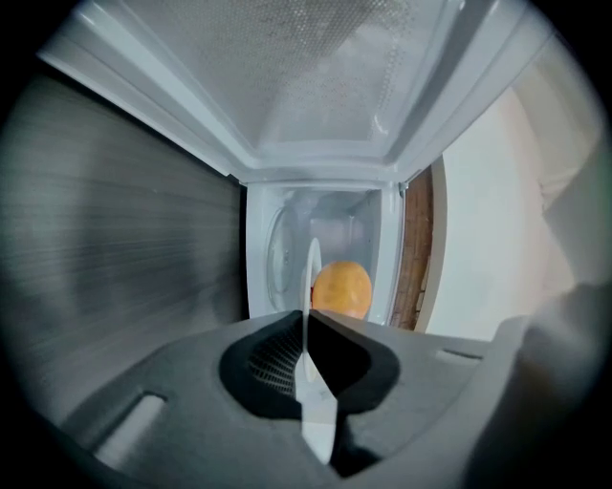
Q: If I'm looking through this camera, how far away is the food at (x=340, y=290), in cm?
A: ~12.6 centimeters
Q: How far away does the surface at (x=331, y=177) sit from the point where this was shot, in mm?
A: ~181 millimeters
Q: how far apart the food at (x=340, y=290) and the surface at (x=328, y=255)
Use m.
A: ~0.351 meters
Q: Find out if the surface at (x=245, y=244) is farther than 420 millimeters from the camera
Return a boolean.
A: false
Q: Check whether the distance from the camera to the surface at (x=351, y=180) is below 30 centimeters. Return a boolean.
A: true
